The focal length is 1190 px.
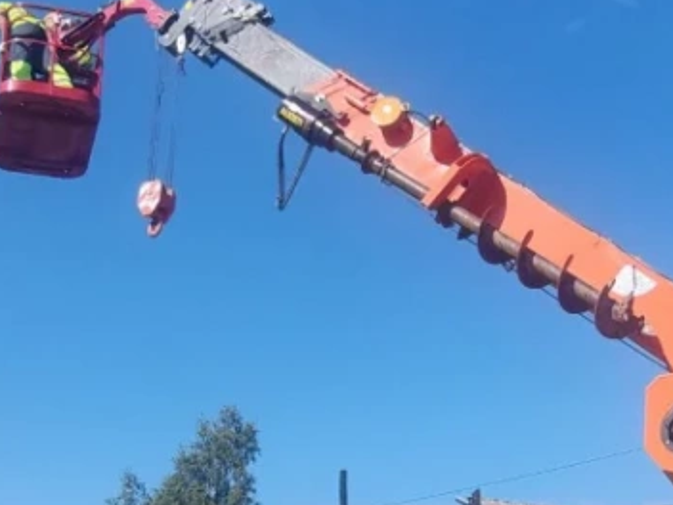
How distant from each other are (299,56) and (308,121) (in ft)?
2.61

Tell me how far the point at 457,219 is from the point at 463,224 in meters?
0.06

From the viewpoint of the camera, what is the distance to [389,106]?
911cm

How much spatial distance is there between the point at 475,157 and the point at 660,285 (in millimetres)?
1783

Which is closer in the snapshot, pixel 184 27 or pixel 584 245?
pixel 584 245

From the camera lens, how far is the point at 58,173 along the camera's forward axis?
28.7 feet

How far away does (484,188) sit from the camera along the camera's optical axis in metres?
8.47

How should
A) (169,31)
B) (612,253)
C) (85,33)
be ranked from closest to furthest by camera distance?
(612,253)
(85,33)
(169,31)

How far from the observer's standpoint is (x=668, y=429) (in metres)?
6.40

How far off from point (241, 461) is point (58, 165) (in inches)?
1424

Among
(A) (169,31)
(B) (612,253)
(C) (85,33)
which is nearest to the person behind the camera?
(B) (612,253)

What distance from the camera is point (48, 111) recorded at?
831 centimetres

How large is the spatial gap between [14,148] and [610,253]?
4.20m

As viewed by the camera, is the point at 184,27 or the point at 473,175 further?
the point at 184,27

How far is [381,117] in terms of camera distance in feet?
29.8

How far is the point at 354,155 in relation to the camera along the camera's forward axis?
9.36 metres

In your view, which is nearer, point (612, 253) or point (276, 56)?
point (612, 253)

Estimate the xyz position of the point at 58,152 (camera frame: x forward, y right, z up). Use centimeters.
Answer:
(860, -193, 70)

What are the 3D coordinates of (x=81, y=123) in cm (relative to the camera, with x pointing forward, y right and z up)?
(844, -173, 88)

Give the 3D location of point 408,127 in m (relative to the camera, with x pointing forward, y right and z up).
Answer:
(9.02, 0.54, 0.94)

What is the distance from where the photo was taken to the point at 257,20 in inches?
411

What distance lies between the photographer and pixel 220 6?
10.6 meters

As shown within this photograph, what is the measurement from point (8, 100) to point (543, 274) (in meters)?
3.77
